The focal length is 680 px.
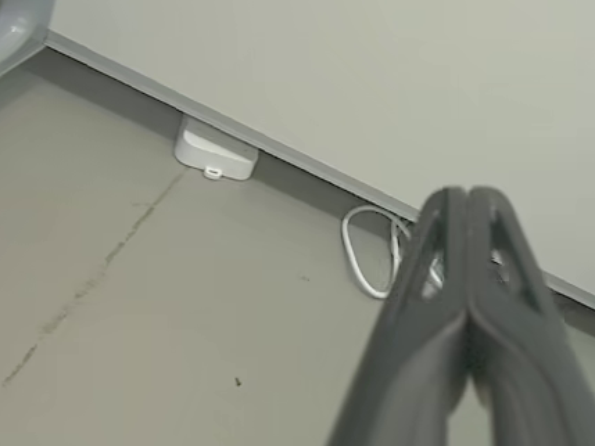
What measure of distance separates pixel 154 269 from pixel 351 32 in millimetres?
316

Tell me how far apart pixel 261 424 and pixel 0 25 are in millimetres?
490

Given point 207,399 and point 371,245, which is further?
point 371,245

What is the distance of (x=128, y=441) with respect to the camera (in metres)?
0.62

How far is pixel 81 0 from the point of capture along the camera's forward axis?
0.79 metres

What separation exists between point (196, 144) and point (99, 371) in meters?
0.31

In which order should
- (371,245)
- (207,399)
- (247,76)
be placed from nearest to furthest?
1. (207,399)
2. (247,76)
3. (371,245)

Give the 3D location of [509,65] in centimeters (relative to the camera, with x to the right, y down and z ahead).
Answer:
(22.4, -17.0, 69.6)

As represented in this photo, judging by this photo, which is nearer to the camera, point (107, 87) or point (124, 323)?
point (124, 323)

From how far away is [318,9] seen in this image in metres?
0.72

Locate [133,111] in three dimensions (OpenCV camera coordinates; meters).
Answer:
(-0.194, -0.140, 0.907)

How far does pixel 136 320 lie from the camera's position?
70.0 cm

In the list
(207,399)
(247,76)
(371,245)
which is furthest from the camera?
(371,245)

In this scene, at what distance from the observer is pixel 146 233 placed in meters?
0.78

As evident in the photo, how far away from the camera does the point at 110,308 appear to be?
0.70 meters

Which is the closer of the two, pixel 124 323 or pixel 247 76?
pixel 124 323

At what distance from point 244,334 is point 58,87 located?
38.6cm

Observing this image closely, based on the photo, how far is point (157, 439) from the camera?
2.055 feet

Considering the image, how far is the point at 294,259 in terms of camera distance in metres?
0.82

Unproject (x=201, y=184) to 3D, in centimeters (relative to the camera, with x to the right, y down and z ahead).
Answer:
(-10.7, -4.7, 85.8)

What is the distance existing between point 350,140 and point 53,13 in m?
0.35

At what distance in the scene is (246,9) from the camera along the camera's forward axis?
0.74 meters

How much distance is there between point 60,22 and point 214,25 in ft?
0.57
